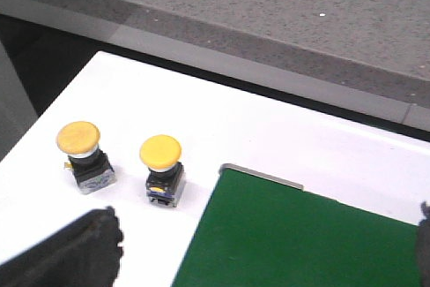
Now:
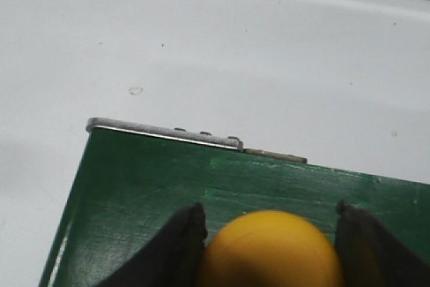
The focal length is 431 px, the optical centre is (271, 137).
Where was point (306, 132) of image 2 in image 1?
hidden
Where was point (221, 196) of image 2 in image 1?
[289, 211]
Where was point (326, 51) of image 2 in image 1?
[348, 158]
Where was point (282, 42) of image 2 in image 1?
[322, 149]
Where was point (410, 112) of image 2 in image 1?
[399, 200]
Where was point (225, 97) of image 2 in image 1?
[284, 175]
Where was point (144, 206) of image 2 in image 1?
[248, 210]
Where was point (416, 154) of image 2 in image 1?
hidden
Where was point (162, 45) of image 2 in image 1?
[249, 141]
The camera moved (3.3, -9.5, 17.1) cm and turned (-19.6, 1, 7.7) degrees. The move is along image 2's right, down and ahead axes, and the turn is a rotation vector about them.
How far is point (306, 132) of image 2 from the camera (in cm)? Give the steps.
In image 1: hidden, so can't triangulate
Estimated depth ≈ 29.1 cm
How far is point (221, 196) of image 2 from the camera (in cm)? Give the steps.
In image 1: (289, 211)
Lens distortion: small
With the camera's turn undone = (289, 211) rotated by (19.6, -1, -7.7) degrees = (281, 60)
Disparity in y = 60 - 196 = -136 px
Pixels from centre = 60 - 137 = -77 px
Depth = (focal length × move down - pixels from centre × move ahead) / disparity = (431 × (-9.5) - (-77) × 17.1) / (-136) = (-4094.5 - (-1316.7)) / (-136) = -2777.8 / (-136) = 20.4 cm
